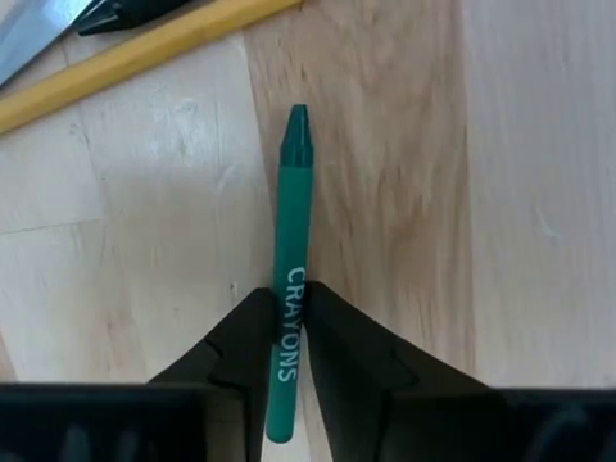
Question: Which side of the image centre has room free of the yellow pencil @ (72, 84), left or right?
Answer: right

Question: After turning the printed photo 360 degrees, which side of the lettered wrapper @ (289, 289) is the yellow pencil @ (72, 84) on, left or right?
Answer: left

